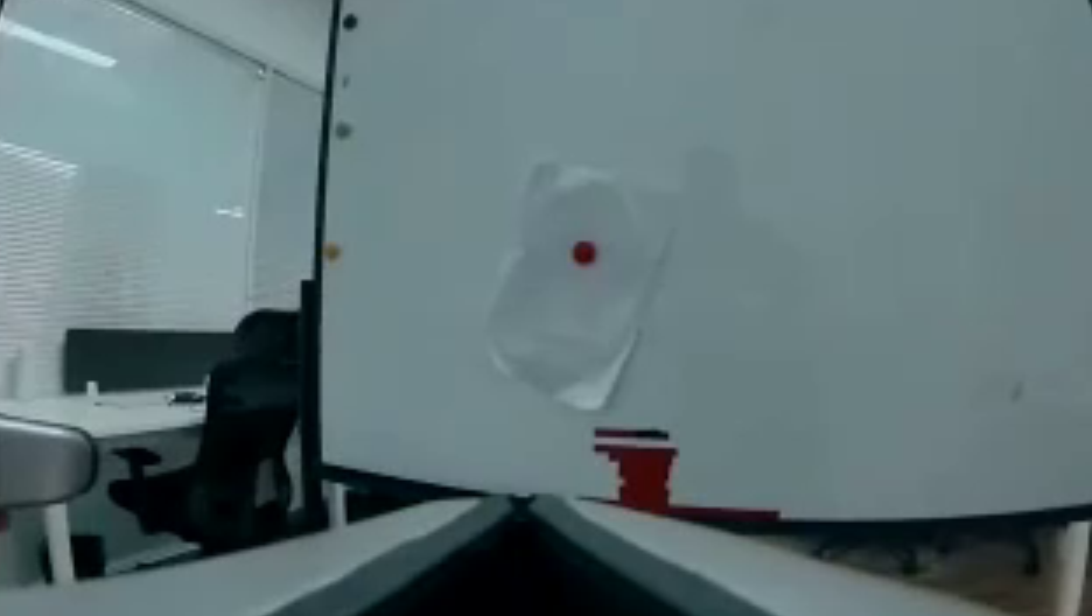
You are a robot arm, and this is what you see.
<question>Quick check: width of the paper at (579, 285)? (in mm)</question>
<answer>Roughly 198 mm.</answer>
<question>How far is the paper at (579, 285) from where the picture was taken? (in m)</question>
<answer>Roughly 0.675 m.</answer>
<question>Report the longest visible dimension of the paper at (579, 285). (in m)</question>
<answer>Roughly 0.303 m.</answer>
